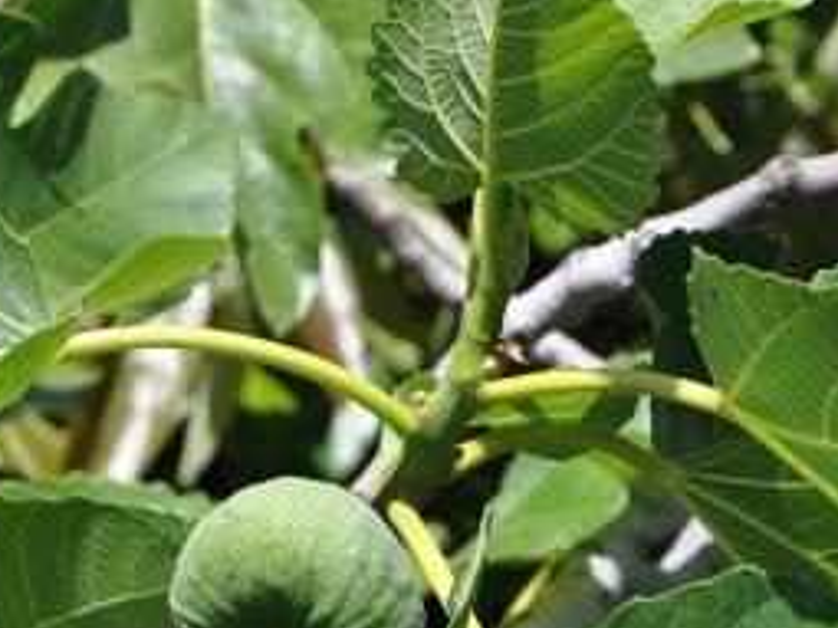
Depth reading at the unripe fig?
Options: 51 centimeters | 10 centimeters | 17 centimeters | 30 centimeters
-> 51 centimeters
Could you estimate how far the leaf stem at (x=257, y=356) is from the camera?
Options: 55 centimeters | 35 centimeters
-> 55 centimeters
